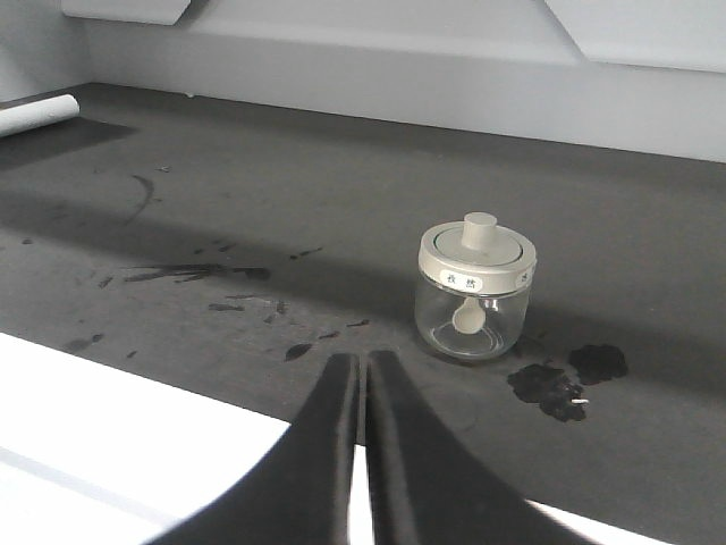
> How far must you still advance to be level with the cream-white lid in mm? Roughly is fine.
252 mm
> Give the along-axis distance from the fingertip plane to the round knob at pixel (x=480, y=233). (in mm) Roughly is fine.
260 mm
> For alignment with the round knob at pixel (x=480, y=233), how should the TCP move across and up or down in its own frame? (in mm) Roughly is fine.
Right by 81 mm and down by 52 mm
